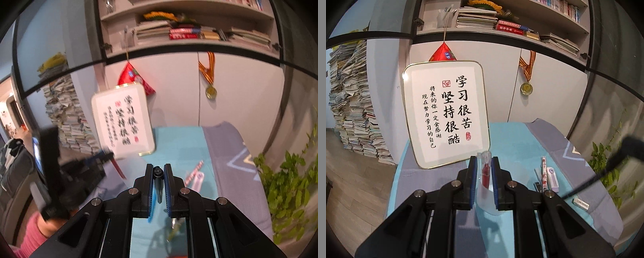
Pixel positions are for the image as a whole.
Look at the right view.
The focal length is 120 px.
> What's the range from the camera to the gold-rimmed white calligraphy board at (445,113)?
Around 25.6 cm.
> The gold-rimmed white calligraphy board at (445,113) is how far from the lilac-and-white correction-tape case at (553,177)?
Around 30.0 cm.
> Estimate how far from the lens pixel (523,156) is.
Around 32.6 cm.
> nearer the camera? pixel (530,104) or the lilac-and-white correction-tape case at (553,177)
The lilac-and-white correction-tape case at (553,177).
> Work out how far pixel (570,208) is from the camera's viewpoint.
Around 4.8 cm.
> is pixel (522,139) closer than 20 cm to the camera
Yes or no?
No.
